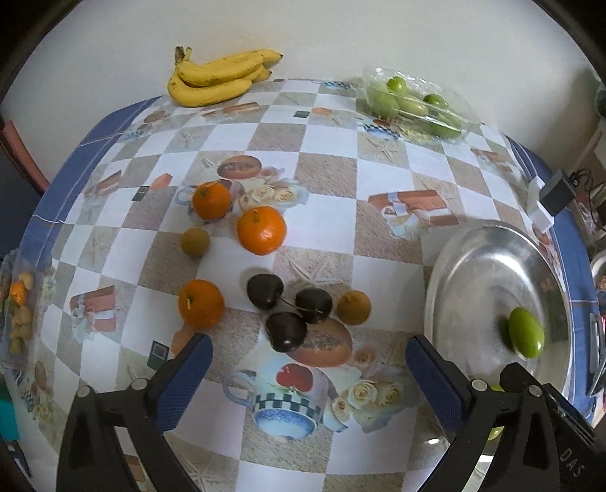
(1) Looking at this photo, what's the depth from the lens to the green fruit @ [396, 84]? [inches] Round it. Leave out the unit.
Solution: 11
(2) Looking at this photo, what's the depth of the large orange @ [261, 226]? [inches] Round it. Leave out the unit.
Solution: 7
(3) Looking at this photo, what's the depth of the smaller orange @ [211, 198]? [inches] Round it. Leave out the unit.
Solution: 7
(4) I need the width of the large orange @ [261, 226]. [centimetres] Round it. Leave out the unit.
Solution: 4
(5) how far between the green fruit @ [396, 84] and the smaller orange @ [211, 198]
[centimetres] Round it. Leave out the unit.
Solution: 35
